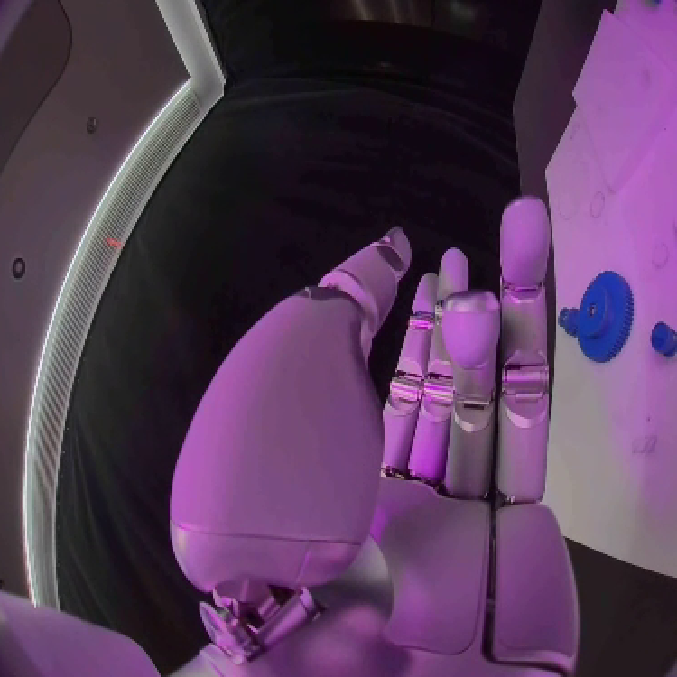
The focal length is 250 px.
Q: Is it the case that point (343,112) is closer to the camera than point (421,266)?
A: nope
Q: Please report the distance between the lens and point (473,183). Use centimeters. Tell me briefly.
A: About 71.4cm.
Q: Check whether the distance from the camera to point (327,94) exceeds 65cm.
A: yep
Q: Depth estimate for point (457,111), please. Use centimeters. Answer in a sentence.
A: That's 80.6cm.
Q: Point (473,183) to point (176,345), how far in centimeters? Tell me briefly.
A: Estimated: 116.5cm.
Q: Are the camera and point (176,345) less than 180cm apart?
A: yep
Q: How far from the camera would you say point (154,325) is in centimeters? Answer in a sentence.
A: It's roughly 84.9cm from the lens.
